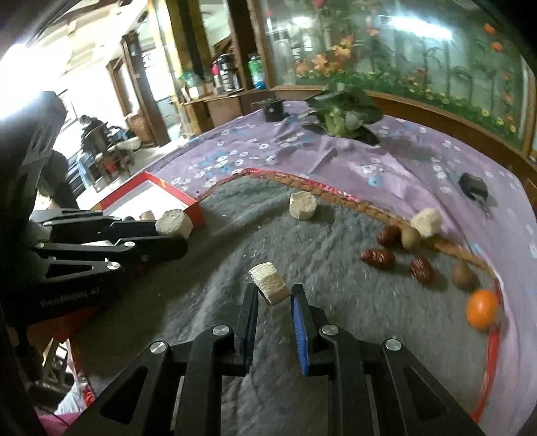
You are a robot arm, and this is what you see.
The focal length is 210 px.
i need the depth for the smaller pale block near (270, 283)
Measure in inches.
The smaller pale block near (270, 283) sits about 4.4 inches away.

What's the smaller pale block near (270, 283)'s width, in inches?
0.6 inches, roughly.

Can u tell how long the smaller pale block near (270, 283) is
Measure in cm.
2.5 centimeters.

